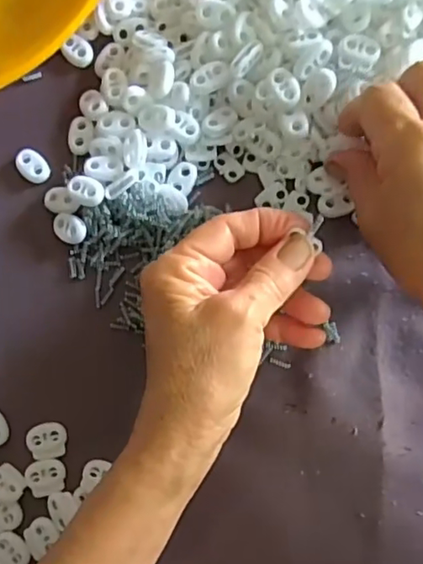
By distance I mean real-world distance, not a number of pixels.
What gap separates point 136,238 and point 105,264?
0.92 inches

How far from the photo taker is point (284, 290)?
0.851ft

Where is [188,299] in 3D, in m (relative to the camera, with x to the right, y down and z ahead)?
(-0.011, 0.009, 0.243)

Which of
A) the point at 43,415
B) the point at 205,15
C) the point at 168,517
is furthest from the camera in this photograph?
the point at 205,15

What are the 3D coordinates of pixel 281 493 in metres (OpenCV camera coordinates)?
(0.036, 0.114, 0.301)

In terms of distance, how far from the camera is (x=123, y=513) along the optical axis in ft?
0.748

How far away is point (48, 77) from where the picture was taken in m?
0.353

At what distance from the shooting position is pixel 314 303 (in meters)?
0.280

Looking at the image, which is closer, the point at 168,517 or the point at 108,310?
the point at 168,517

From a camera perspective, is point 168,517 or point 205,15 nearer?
point 168,517

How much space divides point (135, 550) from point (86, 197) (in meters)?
0.187

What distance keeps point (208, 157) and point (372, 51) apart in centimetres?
9.9

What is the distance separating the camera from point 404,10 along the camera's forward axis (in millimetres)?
321

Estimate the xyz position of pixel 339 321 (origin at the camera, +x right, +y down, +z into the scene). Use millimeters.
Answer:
(69, 24, 326)

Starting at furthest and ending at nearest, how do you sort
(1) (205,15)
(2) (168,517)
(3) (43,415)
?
(1) (205,15), (3) (43,415), (2) (168,517)

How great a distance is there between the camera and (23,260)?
12.74 inches

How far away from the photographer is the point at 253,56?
325 millimetres

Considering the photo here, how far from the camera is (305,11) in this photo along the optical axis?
1.051 feet

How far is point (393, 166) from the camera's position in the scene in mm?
268

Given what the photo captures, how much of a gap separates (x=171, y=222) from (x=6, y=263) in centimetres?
9.9

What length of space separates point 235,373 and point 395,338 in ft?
0.422

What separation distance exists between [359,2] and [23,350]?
0.847 feet
